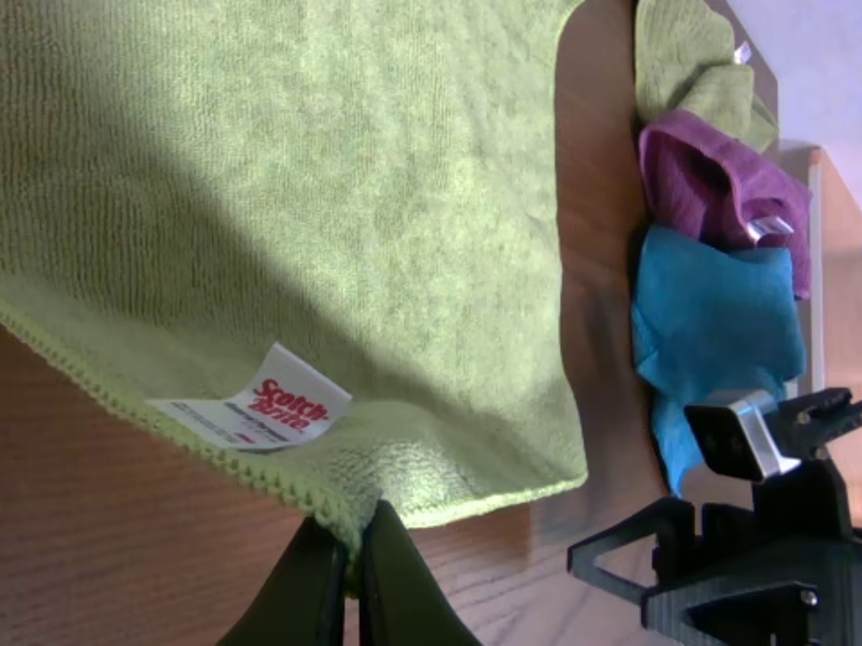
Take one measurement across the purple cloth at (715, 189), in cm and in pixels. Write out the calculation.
Actual size ≈ 13.3 cm
Endpoints: (640, 148), (807, 239)
Size in pixels = √((807 − 640)² + (239 − 148)²) = 190 px
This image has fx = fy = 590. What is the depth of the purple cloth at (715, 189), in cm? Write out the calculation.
Distance = focal length × actual size / size in pixels = 590 × 13.3 / 190 = 41.3 cm
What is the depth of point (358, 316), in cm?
22.5
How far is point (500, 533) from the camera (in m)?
0.307
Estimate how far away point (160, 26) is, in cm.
17.1
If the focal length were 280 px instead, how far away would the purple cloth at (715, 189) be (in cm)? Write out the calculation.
Distance = focal length × actual size / size in pixels = 280 × 13.3 / 190 = 19.6 cm
